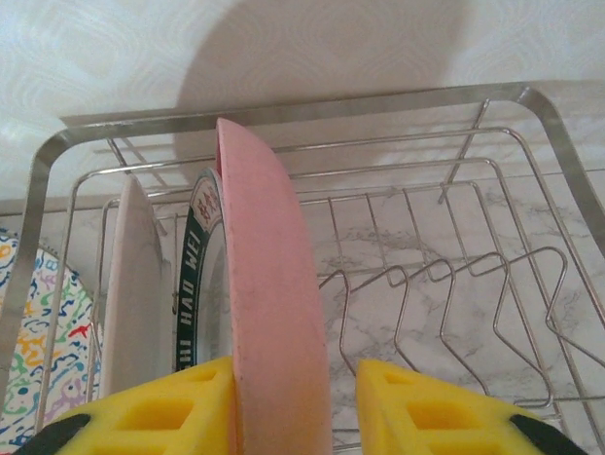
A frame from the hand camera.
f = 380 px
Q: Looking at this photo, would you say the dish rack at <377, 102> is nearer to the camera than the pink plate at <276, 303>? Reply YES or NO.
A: NO
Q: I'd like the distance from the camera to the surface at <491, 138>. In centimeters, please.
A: 27.8 centimeters
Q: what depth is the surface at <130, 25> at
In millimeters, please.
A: 175 millimeters
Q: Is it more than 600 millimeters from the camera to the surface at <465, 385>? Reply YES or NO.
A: NO
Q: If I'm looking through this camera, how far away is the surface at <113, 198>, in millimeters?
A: 310 millimeters
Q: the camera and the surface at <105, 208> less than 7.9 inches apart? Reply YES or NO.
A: NO
